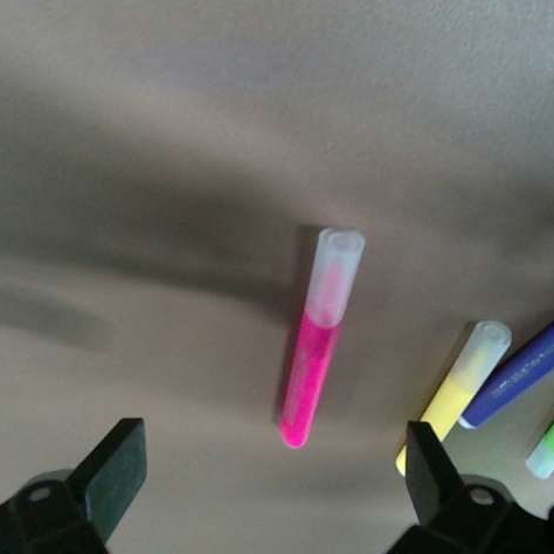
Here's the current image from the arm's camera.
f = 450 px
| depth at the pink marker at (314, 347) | 6.9 inches |
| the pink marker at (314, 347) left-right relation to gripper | Right |
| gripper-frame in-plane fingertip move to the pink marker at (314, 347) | Right by 0.6 inches / up by 1.4 inches |
